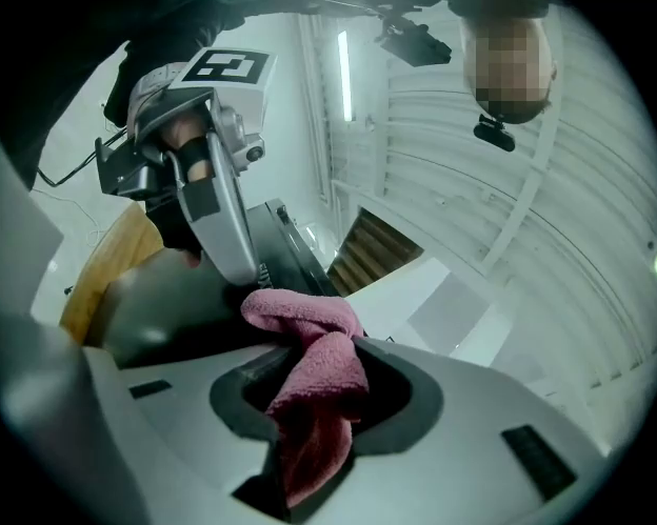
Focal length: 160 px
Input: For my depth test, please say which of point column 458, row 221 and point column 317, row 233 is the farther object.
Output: point column 317, row 233
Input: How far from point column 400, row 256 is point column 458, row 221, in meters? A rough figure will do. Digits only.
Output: 0.9
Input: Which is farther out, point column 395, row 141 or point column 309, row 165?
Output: point column 309, row 165
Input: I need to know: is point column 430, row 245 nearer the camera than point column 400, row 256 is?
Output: yep
